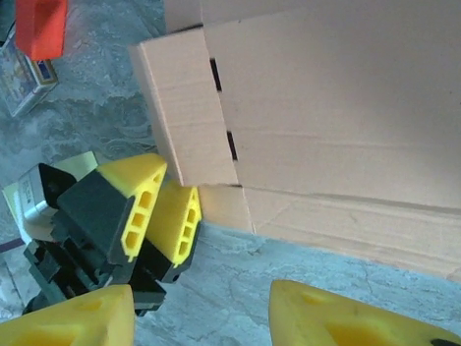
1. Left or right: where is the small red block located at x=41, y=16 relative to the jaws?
Left.
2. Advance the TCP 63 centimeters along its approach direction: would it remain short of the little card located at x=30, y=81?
No.
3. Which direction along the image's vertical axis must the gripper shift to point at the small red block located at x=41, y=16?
Up.
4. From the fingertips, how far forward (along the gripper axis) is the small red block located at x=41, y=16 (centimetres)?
25.6 centimeters.
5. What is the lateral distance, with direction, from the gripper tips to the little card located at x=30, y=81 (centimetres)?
Left: 15.8 centimeters.
